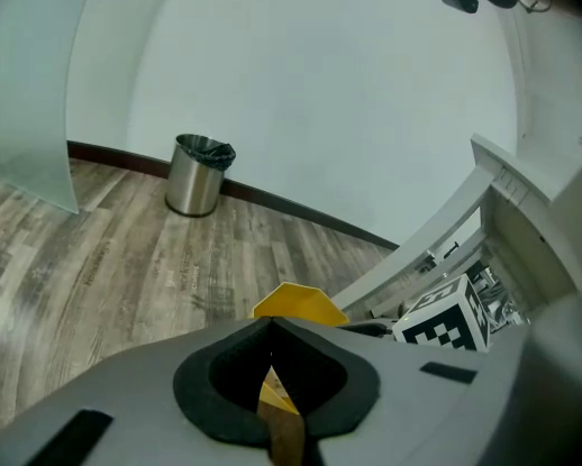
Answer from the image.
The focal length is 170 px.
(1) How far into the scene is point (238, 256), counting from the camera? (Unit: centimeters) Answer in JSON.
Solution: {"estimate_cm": 66.5}
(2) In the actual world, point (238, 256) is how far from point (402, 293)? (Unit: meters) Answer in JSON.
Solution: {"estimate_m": 0.883}
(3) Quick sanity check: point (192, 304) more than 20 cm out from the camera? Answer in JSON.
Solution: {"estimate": true}
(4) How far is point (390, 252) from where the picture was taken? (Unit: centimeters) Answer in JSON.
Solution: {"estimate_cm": 188.3}
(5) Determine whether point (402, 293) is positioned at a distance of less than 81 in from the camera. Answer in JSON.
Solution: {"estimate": true}
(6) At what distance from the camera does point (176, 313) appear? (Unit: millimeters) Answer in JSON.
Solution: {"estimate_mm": 387}
